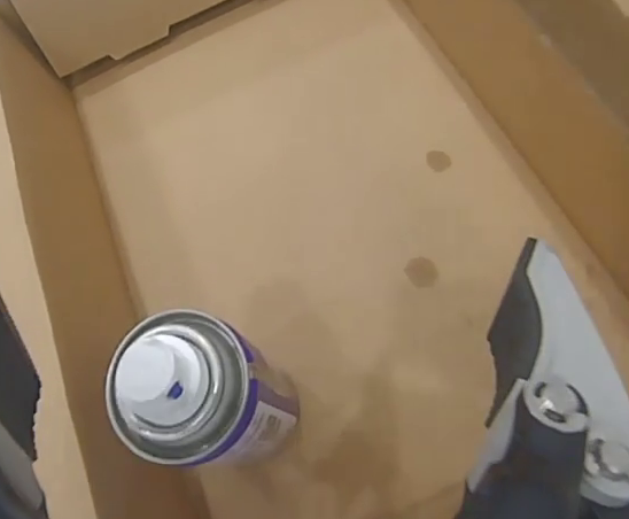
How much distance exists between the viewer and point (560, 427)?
0.286ft

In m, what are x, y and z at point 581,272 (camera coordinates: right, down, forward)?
(0.112, 0.005, 0.247)

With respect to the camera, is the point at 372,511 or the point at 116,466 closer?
the point at 116,466

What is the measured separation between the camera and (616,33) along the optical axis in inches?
8.78

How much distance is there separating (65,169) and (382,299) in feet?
0.56

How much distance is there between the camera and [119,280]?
26.4 cm

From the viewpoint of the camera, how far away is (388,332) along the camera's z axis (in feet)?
0.81

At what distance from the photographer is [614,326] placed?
23.9cm

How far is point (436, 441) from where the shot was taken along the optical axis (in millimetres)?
232

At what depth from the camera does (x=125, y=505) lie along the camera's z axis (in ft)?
0.63

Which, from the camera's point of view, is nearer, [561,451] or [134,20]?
[561,451]

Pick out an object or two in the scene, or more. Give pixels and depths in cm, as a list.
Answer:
- blue-labelled spray can [197, 404]: 14.3 cm

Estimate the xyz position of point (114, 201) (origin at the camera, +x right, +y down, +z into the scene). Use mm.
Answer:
(-109, -31, 288)

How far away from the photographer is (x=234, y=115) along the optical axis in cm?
29.6

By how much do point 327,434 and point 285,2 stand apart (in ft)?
0.79

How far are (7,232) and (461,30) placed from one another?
0.23 meters

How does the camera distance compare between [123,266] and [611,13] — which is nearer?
[611,13]

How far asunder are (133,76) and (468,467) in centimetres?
26.9
